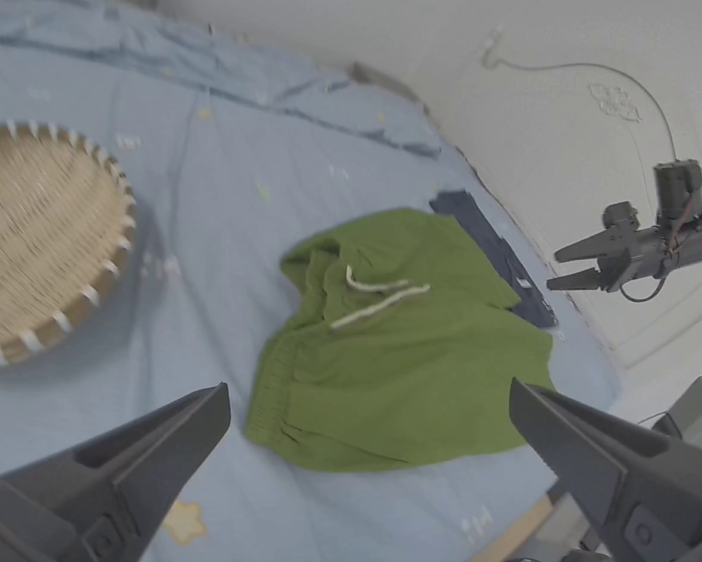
Along the viewing direction, how far away is the spot at 558,34?
a) 80 cm b) 129 cm
=> a
Along the viewing direction, how far away is the spot at 283,365?
a) 67 cm b) 6 cm c) 31 cm d) 14 cm
=> c
Along the viewing direction, how far away is the spot at 242,164?
a) 81 cm b) 49 cm
=> b
Along the viewing direction, how far away is the spot at 501,19?
a) 32 cm b) 182 cm c) 102 cm d) 58 cm
=> c
Along the viewing direction, how far away is the spot at 589,433?
a) 6 cm b) 2 cm c) 3 cm
=> a
